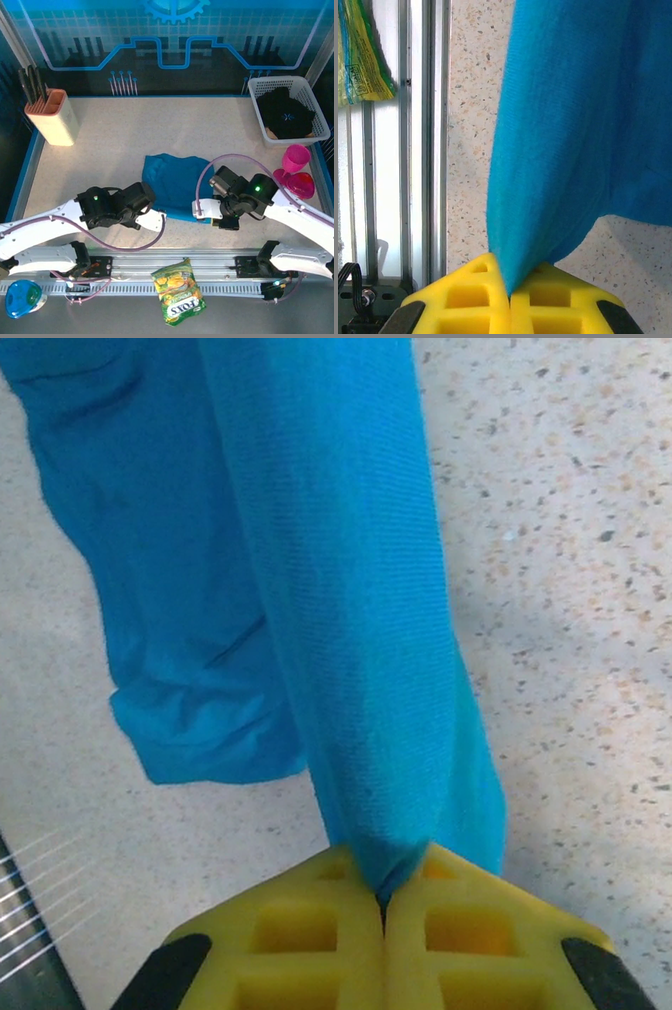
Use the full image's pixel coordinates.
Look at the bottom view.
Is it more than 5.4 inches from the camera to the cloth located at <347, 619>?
no
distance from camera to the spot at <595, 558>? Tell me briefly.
The depth of the spot at <595, 558> is 0.195 metres.
